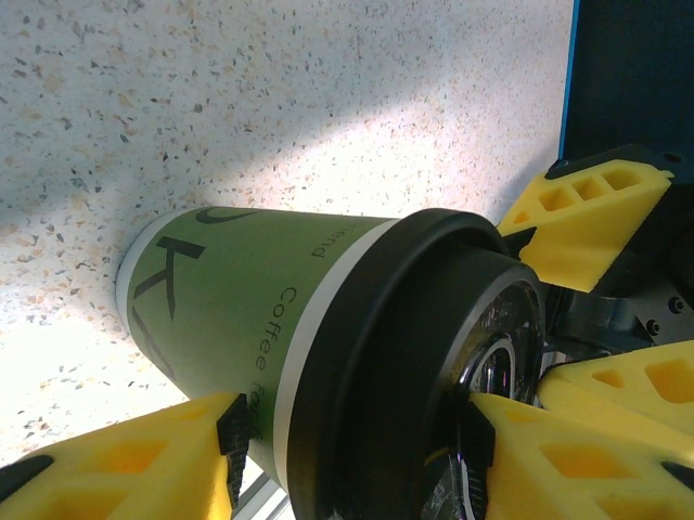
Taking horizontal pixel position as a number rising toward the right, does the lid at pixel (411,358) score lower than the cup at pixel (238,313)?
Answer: No
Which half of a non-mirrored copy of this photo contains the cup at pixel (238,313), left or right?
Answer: Left
